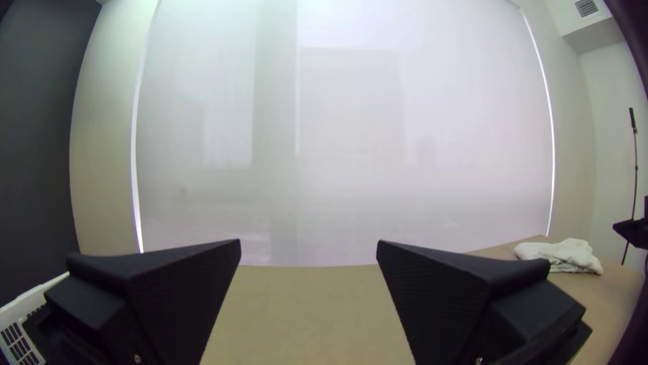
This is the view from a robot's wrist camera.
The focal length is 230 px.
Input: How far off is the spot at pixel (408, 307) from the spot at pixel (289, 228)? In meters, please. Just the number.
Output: 0.571
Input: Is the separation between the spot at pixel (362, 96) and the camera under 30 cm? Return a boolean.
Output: false
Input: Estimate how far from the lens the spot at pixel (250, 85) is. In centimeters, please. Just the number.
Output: 59.1
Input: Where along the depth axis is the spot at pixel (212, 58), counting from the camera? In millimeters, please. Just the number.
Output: 580
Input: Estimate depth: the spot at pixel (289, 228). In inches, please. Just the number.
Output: 25.1
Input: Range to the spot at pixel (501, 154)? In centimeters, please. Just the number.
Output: 60.5
